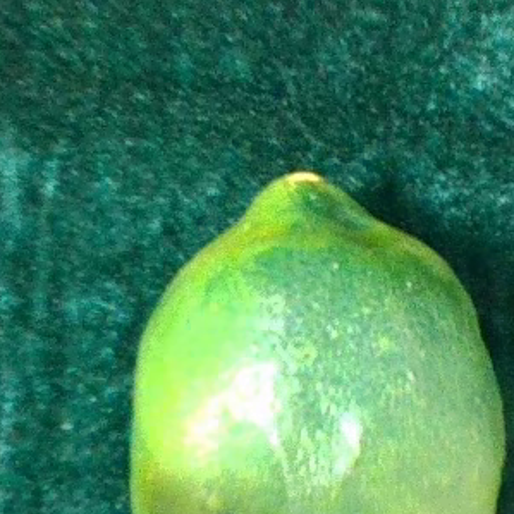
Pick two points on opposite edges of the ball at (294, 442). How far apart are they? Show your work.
Physical size: about 5.8 cm
Edges: (130, 438), (503, 449)
Size in pixels = sqrt((503 - 130)^2 + (449 - 438)^2) = 373 px
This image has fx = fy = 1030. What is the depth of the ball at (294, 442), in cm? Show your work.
Distance = focal length * physical size / size in pixels = 1030 * 5.8 / 373 = 16.0 cm
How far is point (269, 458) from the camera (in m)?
0.147
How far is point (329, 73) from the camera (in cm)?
19.5
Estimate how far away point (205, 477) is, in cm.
15.1
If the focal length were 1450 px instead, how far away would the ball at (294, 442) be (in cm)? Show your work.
Distance = focal length * physical size / size in pixels = 1450 * 5.8 / 373 = 22.5 cm
